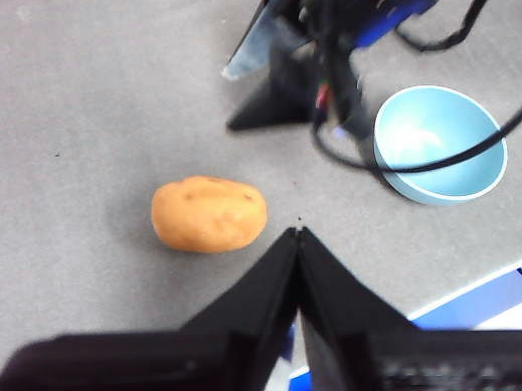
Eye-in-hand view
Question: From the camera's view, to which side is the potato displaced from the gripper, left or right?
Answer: left

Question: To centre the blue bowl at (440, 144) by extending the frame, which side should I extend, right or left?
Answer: right

